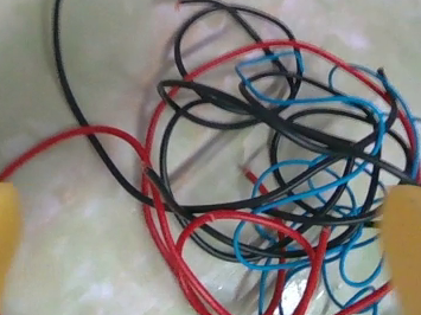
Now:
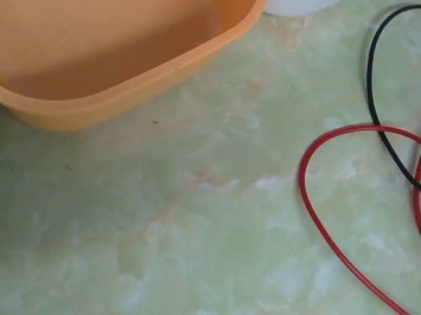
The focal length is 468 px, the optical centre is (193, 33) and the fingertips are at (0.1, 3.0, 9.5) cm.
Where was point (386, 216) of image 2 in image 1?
[110, 248]
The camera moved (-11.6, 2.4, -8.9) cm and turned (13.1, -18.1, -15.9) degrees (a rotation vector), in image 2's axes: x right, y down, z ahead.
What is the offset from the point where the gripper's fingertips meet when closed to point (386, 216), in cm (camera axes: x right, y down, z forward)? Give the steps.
Same point in image 1: (110, 248)
Lens distortion: small
Without the rotation = (110, 248) rotated by (-13.1, 18.1, 15.9) degrees = (178, 371)
Parallax in x = 178 − 386 = -208 px
Pixels from centre = 178 − 193 = -15 px
Depth = (focal length × move right − pixels from centre × move ahead) ÷ parallax = (468 × (-11.6) − (-15) × (-8.9)) ÷ (-208) = (-5428.8 − 133.5) ÷ (-208) = -5562.3 ÷ (-208) = 26.7 cm
Right of the camera = (x − centre x) × depth ÷ focal length = (386 − 193) × 26.7 ÷ 468 = 11.0 cm
Down from the camera = (y − centre y) × depth ÷ focal length = (216 − 33) × 26.7 ÷ 468 = 10.4 cm
Offset = (right, down, depth) − fingertips = (11.0, 10.4, 26.7) − (0.1, 3.0, 9.5) = (10.9, 7.4, 17.2) cm
Is that point where the fingertips would close? no
